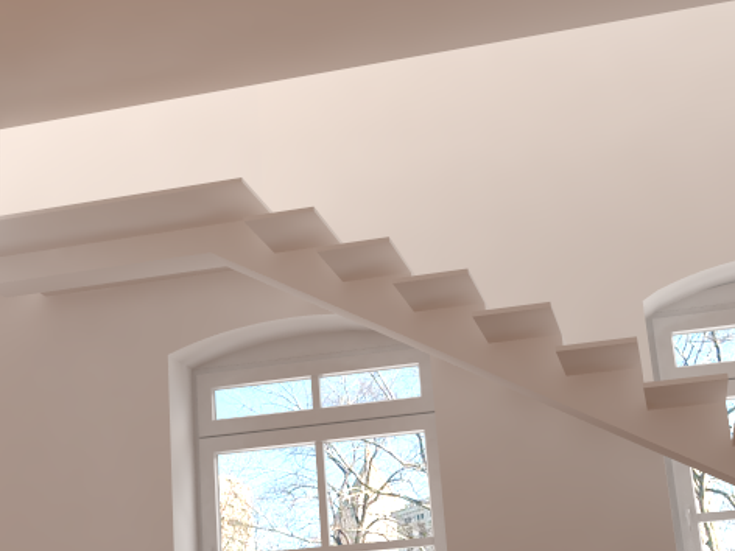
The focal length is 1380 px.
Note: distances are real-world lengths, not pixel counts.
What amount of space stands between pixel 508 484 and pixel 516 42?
2.17 meters

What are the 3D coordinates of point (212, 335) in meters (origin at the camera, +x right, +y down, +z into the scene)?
(-0.76, 0.30, 6.76)

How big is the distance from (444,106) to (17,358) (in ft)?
8.21

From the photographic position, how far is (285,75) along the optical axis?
5650mm

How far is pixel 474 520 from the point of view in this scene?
6.24 meters

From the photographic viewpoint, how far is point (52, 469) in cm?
676

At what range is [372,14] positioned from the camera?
5.21m

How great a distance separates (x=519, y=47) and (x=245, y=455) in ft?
11.0

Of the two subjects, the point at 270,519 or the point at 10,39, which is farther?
the point at 270,519

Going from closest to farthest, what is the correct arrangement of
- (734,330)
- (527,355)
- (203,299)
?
(527,355)
(203,299)
(734,330)

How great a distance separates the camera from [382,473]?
8537 mm

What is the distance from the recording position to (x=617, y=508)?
6.11 metres

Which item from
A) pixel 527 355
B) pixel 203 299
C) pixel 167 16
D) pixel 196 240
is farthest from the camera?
pixel 203 299

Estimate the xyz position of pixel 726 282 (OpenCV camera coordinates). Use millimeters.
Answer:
(1687, 34, 6612)

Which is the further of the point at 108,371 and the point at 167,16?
the point at 108,371

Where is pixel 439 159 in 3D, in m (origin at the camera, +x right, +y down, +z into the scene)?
(0.35, -0.56, 6.75)

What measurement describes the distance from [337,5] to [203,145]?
6.90 ft

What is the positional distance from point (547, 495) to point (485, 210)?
1381 mm

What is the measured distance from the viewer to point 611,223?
21.2 feet

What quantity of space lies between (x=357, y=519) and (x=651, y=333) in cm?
262

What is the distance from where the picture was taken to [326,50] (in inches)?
215

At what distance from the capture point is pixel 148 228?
6156mm

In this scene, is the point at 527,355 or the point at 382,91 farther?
the point at 382,91
